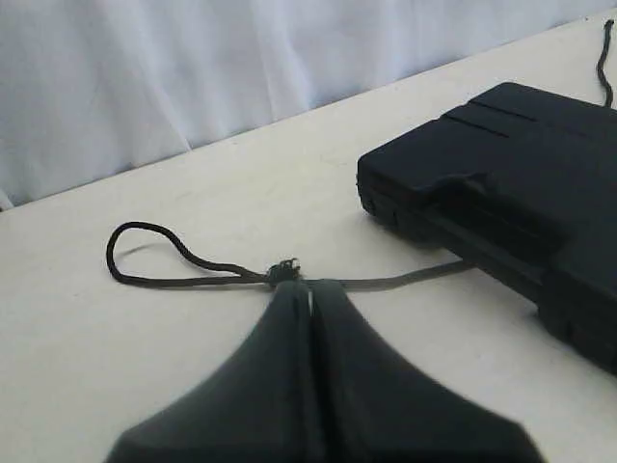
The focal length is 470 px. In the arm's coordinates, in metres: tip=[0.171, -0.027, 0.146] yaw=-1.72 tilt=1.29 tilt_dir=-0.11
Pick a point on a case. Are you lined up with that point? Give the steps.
Case: at (520, 175)
Where the gripper would land, going straight down: below the picture
Gap right in the picture ≈ 0.145 m
Gap up in the picture ≈ 0.231 m
Picture right, in the arm's axes = (cos(yaw), sin(yaw)) = (cos(-1.72), sin(-1.72)) = (-0.149, -0.989)
Picture up, in the arm's axes = (-sin(yaw), cos(yaw)) = (0.989, -0.149)
Move = gap right × picture right + gap up × picture up = 0.145 × (-0.149, -0.989) + 0.231 × (0.989, -0.149) = (0.207, -0.178) m
New position = tip + move = (0.171, -0.027) + (0.207, -0.178) = (0.378, -0.205) m
Length of the move = √(0.207² + (-0.178)²) = 0.273 m
Lined up (within 0.02 m)? 0.273 ≥ 0.02, so no
